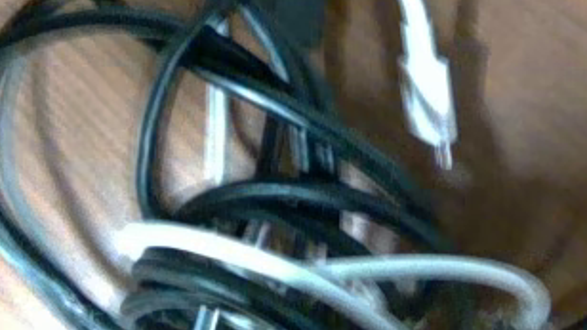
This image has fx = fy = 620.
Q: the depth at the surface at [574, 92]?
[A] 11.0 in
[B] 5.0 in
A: [B]
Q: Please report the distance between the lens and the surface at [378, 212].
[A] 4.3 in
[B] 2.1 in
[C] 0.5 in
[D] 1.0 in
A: [A]
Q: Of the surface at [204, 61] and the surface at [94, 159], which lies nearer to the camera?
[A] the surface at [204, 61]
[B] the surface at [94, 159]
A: [A]
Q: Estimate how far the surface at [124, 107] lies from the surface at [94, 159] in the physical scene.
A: 0.6 in
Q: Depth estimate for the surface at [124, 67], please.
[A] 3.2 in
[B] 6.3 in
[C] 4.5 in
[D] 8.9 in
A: [B]
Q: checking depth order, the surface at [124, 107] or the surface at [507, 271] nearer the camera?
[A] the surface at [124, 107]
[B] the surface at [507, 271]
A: [B]
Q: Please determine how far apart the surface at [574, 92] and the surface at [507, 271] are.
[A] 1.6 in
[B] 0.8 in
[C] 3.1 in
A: [A]
